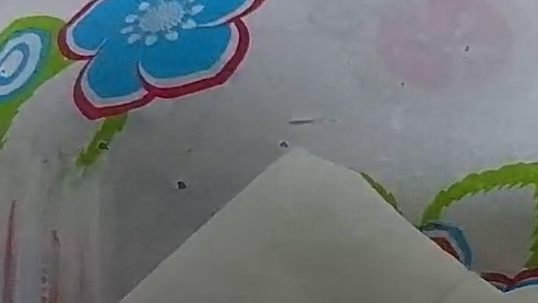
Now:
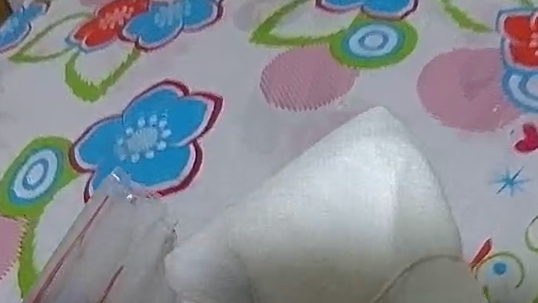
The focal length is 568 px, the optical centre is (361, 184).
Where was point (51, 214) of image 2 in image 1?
[27, 116]
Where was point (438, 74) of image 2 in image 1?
out of view
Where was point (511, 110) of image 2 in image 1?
out of view
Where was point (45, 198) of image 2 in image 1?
[22, 95]
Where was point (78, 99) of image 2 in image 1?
out of view
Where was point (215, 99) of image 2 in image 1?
out of view
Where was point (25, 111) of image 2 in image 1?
out of view
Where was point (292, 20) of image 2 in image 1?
out of view
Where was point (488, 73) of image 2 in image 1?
out of view
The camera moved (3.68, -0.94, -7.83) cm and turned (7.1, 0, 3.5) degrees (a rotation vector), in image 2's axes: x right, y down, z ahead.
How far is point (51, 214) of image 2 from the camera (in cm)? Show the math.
Same point in image 1: (27, 116)
Lens distortion: too large to triangulate
Estimated depth ≈ 25.4 cm
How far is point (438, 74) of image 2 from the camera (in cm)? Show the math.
Same point in image 1: out of view, so can't triangulate
Estimated depth ≈ 28.7 cm
